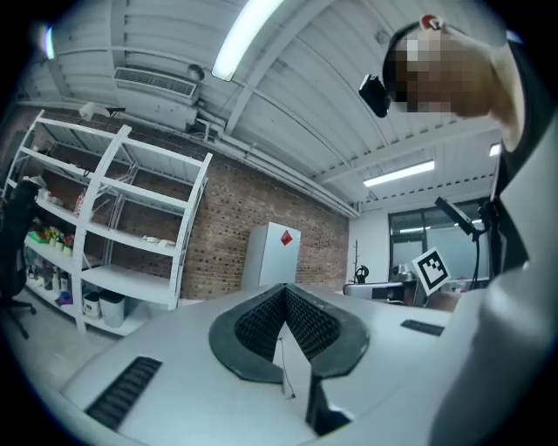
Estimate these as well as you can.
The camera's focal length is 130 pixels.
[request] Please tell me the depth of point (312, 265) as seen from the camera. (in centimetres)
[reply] approx. 271.4 centimetres
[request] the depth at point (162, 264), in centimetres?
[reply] approx. 126.9 centimetres
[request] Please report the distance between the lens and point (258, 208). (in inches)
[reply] approx. 84.5 inches
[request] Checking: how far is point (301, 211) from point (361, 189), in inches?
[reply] approx. 65.4 inches
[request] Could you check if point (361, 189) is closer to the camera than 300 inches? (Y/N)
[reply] Y
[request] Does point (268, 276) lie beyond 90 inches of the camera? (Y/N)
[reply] N
